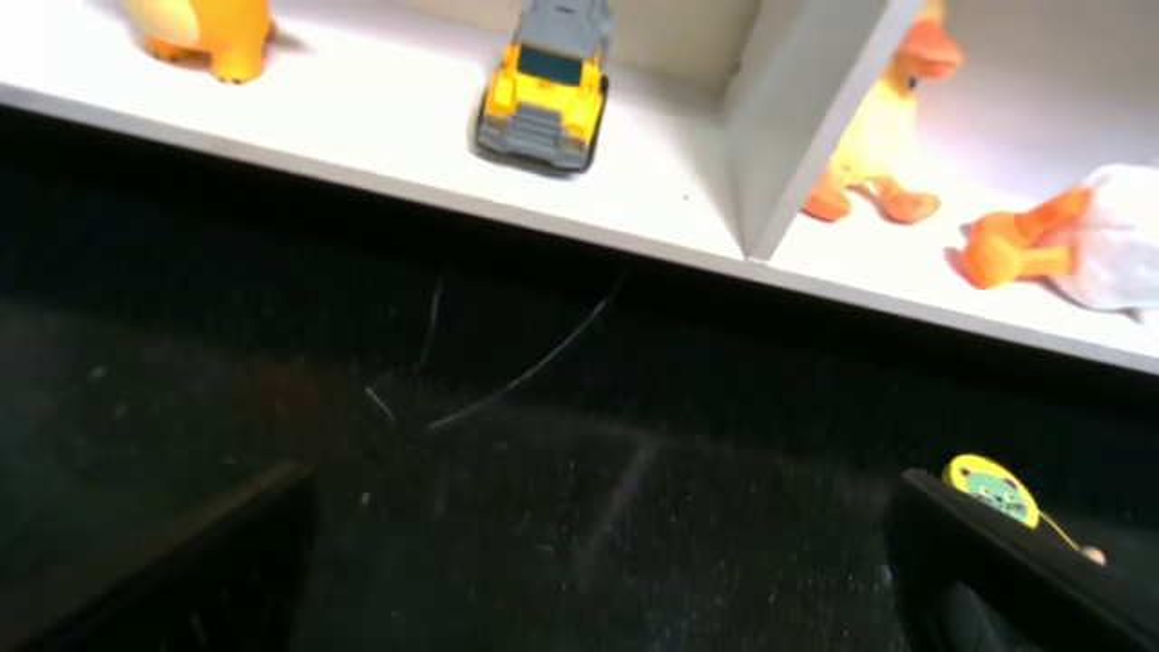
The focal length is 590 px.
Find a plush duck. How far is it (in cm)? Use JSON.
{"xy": [223, 28], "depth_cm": 28.9}
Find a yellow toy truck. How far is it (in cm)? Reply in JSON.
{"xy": [540, 115], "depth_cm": 28.3}
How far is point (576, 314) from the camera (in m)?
0.384
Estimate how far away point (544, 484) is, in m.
0.295
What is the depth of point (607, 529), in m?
0.285
